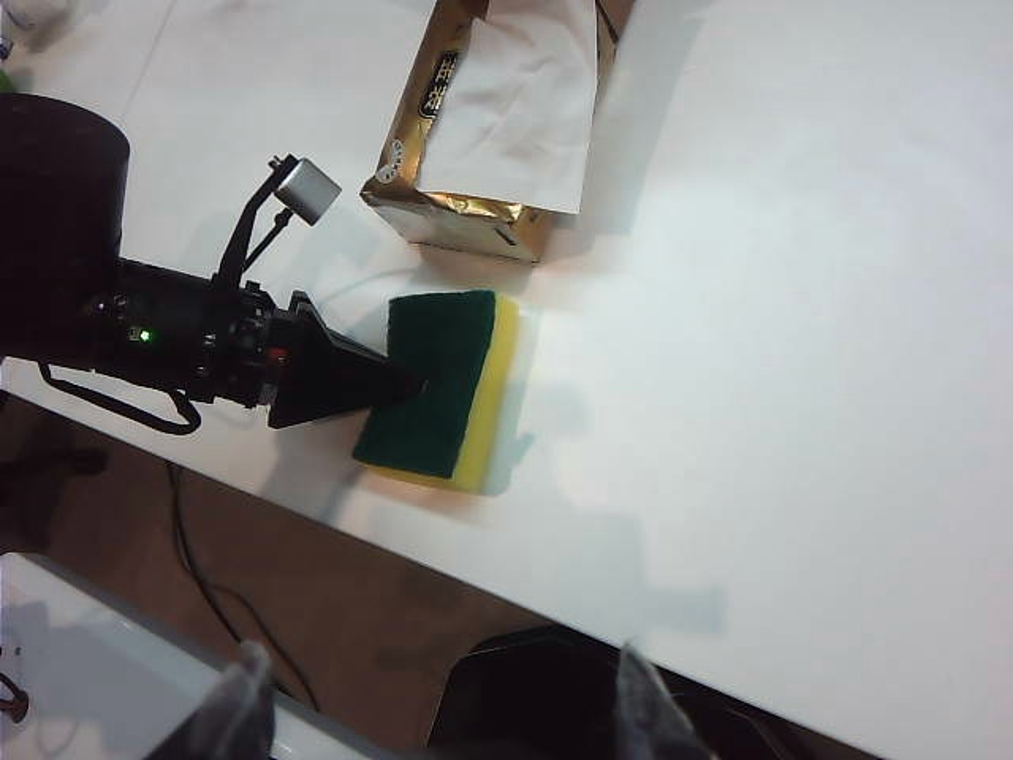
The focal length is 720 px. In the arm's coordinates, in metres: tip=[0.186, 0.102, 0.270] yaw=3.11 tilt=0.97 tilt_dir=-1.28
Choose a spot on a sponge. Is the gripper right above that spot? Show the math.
Sponge: pixel (455, 339)
Spot straight below the gripper: (749, 651)
Offset right in the picture ≈ -0.133 m
Offset up in the picture ≈ 0.152 m
Picture right, in the arm's axes = (cos(yaw), sin(yaw)) = (cos(3.11), sin(3.11)) = (-1.000, 0.032)
Picture up, in the arm's axes = (-sin(yaw), cos(yaw)) = (-0.032, -1.000)
Move = offset right · picture right + offset up · picture up = -0.133 · (-1.000, 0.032) + 0.152 · (-0.032, -1.000) = (0.128, -0.156) m
New position = tip + move = (0.186, 0.102) + (0.128, -0.156) = (0.314, -0.054) m
Distance to move = √(0.128² + (-0.156)²) = 0.202 m
Lined up (within 0.02 m)? 0.202 ≥ 0.02, so no
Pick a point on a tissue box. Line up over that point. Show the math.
Tissue box: pixel (459, 222)
Spot straight below the gripper: (749, 651)
Offset right in the picture ≈ -0.123 m
Offset up in the picture ≈ 0.211 m
Picture right, in the arm's axes = (cos(yaw), sin(yaw)) = (cos(3.11), sin(3.11)) = (-1.000, 0.032)
Picture up, in the arm's axes = (-sin(yaw), cos(yaw)) = (-0.032, -1.000)
Move = offset right · picture right + offset up · picture up = -0.123 · (-1.000, 0.032) + 0.211 · (-0.032, -1.000) = (0.116, -0.215) m
New position = tip + move = (0.186, 0.102) + (0.116, -0.215) = (0.302, -0.113) m
Distance to move = √(0.116² + (-0.215)²) = 0.244 m
Lined up before moving (within 0.02 m)? 0.244 ≥ 0.02, so no
